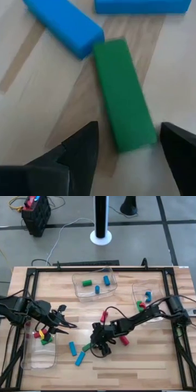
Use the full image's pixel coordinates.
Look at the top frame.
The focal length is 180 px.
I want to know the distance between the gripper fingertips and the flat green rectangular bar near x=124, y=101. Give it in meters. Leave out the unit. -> 0.019
